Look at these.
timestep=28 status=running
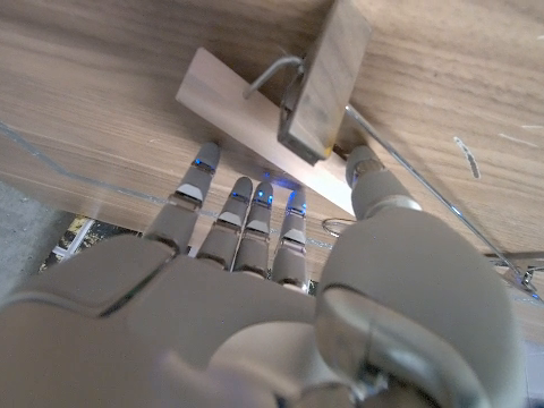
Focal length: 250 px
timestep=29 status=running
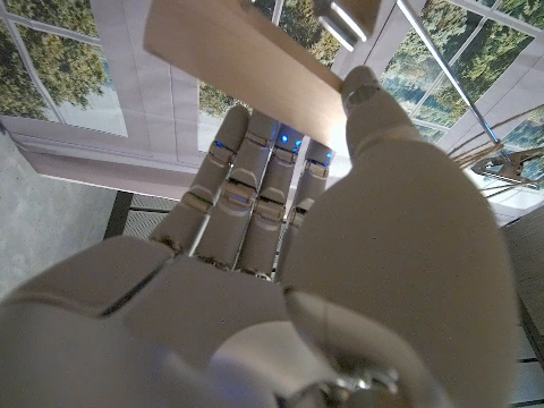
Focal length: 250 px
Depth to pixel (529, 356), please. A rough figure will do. roughly 155 cm
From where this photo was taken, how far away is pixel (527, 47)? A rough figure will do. roughly 45 cm
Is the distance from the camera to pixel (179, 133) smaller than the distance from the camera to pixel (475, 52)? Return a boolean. false
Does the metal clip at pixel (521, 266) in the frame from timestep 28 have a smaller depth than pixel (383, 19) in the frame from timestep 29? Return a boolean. true
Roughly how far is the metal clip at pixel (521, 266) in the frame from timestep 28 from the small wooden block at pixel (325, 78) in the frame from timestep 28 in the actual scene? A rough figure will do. roughly 26 cm
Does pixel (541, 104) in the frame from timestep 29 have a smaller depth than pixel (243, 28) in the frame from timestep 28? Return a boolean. false
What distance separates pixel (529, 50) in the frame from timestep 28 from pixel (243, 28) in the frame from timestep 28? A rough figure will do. roughly 10 cm
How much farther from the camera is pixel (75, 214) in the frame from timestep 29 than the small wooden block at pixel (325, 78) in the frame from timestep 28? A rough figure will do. 96 cm
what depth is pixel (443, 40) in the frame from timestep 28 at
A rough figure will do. roughly 9 cm
